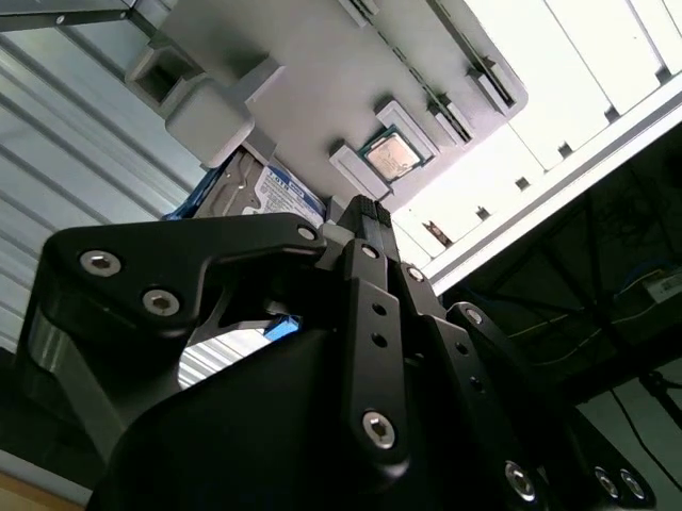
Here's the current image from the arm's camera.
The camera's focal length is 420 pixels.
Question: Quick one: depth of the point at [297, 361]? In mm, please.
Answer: 80

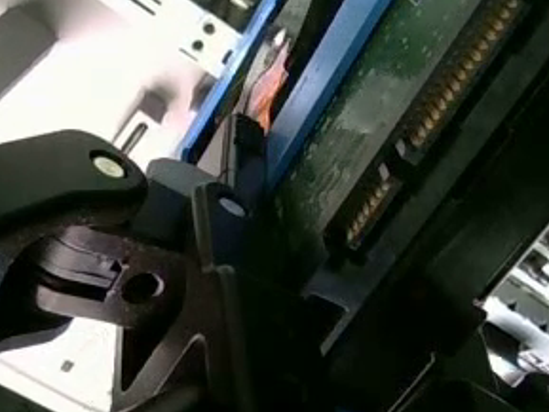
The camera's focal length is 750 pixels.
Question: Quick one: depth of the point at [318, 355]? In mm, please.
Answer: 94

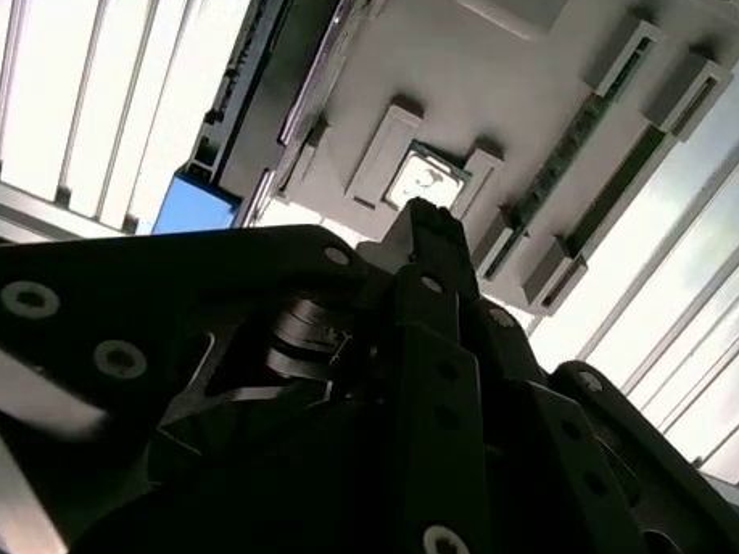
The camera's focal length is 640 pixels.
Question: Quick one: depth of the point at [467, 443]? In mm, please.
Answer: 81

